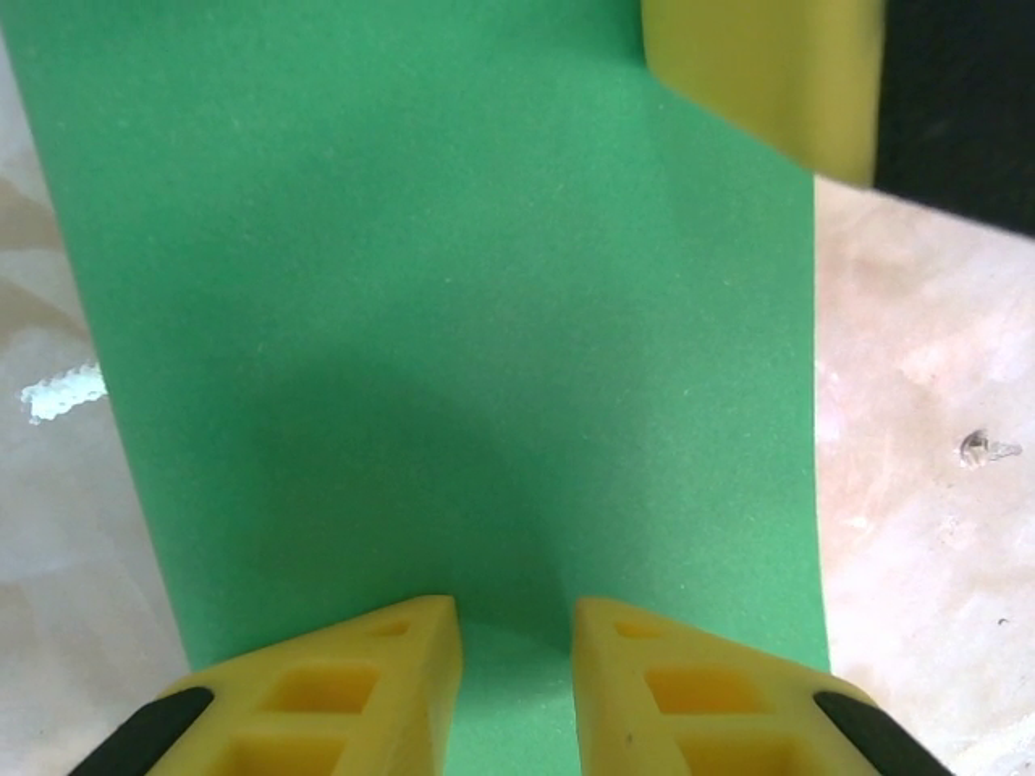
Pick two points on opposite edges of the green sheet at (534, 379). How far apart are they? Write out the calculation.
Actual size ≈ 9.5 cm
Edges: (110, 392), (810, 371)
Size in the image = √((810 − 110)² + (392 − 371)²) = 700 px
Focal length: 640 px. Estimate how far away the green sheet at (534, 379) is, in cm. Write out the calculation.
Distance = focal length × actual size / size in the image = 640 × 9.5 / 700 = 8.7 cm
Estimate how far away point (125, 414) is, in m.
0.077
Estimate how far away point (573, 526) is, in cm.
9.3
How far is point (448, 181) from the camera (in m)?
0.078
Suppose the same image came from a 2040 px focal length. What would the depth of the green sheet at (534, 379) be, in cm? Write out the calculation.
Distance = focal length × actual size / size in the image = 2040 × 9.5 / 700 = 27.7 cm
